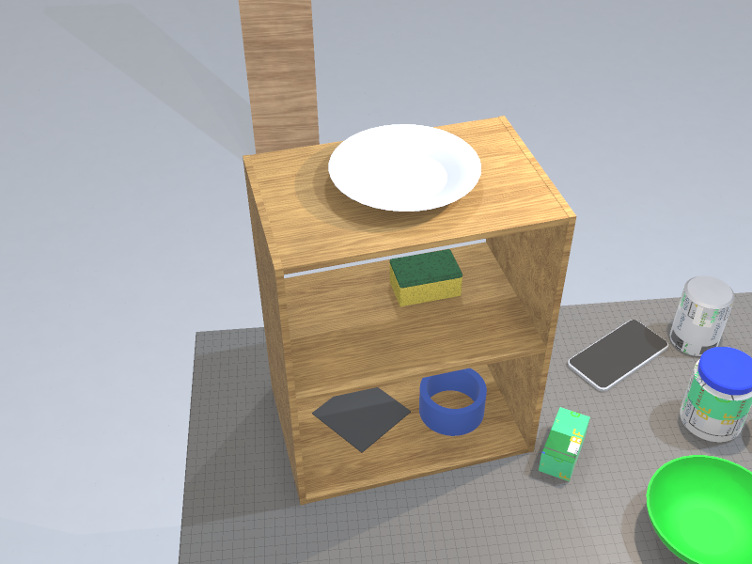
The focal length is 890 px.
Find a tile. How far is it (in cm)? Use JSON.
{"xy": [362, 415], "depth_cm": 129.6}
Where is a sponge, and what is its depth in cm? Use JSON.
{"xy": [425, 277], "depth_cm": 115.6}
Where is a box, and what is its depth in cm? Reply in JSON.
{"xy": [564, 444], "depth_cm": 121.8}
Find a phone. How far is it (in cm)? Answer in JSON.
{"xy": [618, 354], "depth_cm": 138.7}
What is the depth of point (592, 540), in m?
1.154
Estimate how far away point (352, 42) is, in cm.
410.3
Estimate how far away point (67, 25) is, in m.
4.249
